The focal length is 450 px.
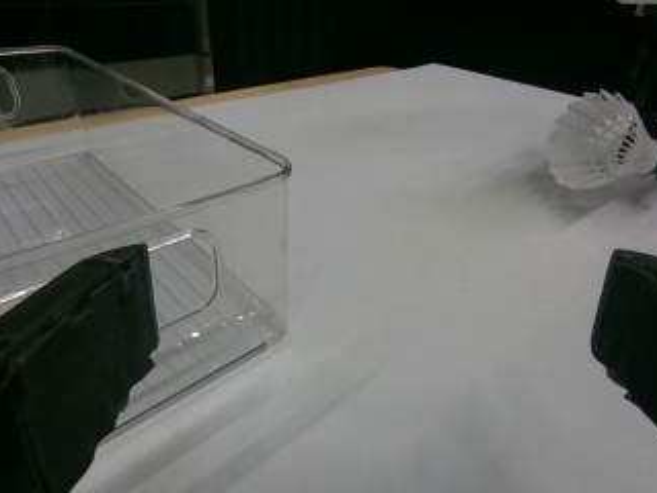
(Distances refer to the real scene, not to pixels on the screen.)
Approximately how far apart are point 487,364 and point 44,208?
0.266 metres

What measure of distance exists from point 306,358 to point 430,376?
0.051m

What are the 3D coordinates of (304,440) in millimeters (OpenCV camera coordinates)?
(-8, 67, 154)

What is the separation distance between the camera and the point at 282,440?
0.154 m

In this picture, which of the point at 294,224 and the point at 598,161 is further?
the point at 598,161

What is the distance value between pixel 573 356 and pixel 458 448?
0.077m

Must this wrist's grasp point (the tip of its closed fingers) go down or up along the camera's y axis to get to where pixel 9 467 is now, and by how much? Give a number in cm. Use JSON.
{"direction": "down", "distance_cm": 2.0}

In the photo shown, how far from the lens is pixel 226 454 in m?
0.149

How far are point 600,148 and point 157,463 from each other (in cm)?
31.2

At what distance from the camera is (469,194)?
322mm

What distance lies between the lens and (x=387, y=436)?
157mm

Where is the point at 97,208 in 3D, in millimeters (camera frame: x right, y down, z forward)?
(-143, -23, 276)

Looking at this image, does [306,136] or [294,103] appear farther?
[294,103]

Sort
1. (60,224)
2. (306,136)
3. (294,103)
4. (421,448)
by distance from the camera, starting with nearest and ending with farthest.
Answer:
1. (421,448)
2. (60,224)
3. (306,136)
4. (294,103)

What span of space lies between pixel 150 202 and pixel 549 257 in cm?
24.1

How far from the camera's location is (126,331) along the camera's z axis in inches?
3.03

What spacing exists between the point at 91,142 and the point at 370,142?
0.732ft

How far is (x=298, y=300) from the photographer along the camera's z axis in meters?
0.216

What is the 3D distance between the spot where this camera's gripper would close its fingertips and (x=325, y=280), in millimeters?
117

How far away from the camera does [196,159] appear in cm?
20.3

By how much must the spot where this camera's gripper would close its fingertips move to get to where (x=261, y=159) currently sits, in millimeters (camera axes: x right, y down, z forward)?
(-35, -39, 49)

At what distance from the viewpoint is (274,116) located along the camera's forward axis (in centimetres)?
44.0

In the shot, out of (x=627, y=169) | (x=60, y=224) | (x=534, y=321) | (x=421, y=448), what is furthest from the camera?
(x=627, y=169)

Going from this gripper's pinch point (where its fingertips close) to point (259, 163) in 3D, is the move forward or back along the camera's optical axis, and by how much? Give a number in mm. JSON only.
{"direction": "forward", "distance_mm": 50}

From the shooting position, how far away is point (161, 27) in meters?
1.393

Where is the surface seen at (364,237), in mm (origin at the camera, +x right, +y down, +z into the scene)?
(21, -5, 267)
